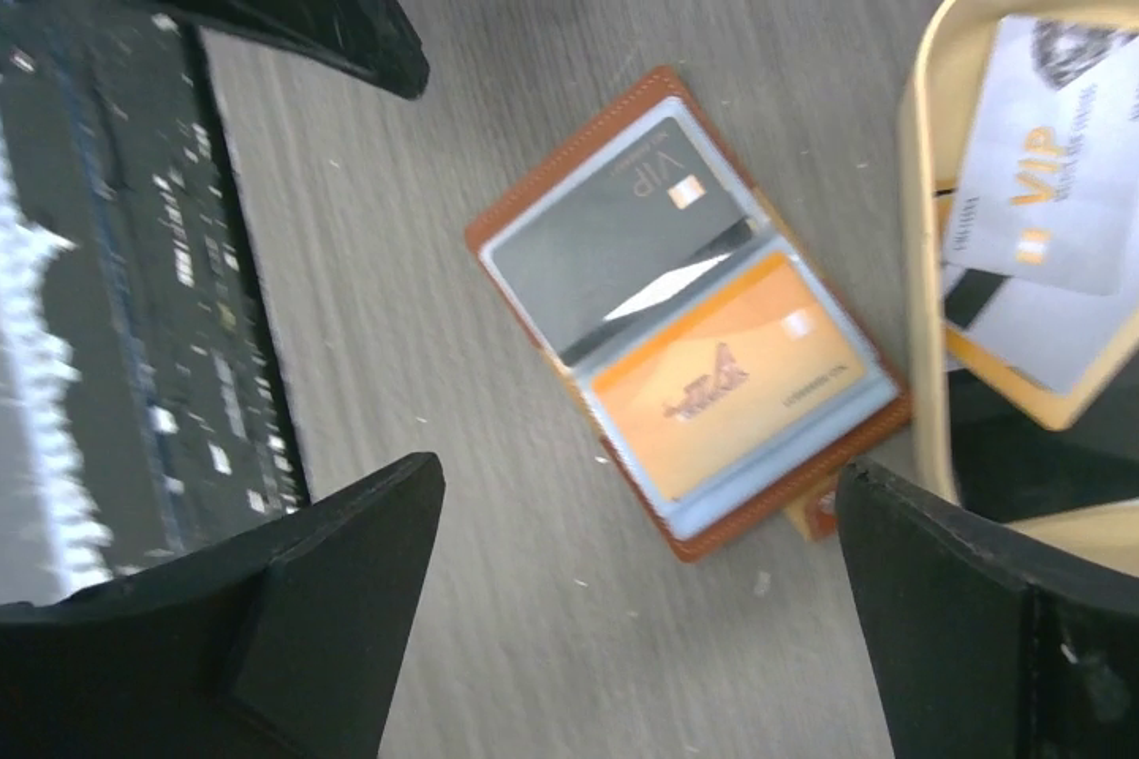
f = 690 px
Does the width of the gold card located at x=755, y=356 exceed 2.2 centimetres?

Yes.

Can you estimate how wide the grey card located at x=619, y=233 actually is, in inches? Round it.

2 inches.

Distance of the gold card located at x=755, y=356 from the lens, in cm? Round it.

24 centimetres.

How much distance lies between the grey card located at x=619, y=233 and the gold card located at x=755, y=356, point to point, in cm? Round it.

7 centimetres.

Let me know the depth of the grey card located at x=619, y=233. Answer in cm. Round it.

25 centimetres.

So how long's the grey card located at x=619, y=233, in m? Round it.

0.09 metres.

